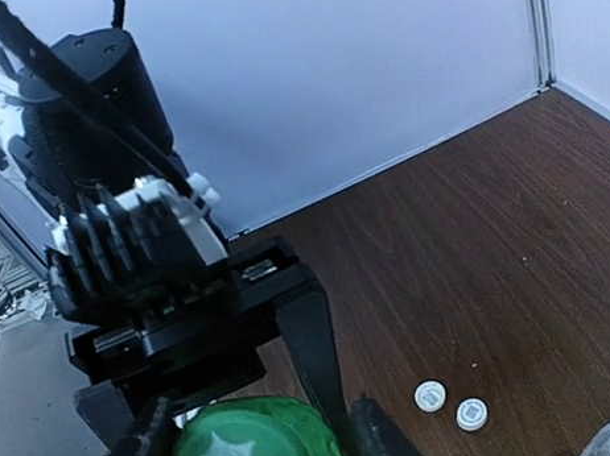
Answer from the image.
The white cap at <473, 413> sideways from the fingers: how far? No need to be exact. right by 0.21 meters
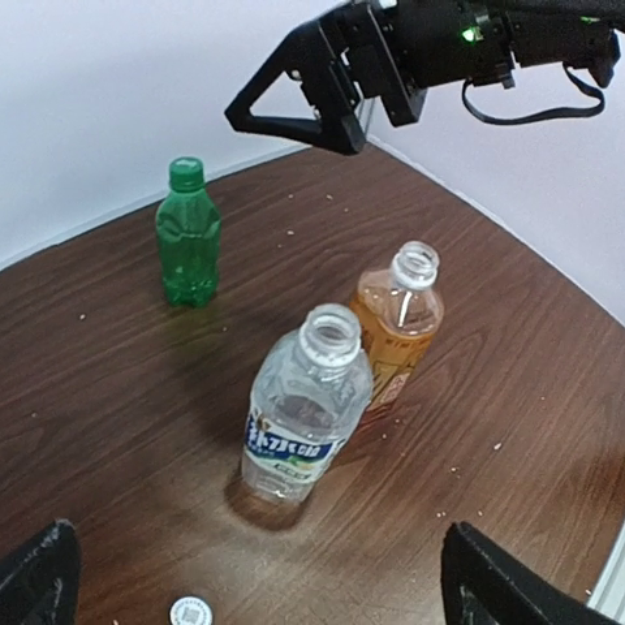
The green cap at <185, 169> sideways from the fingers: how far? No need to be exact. left by 0.06 meters
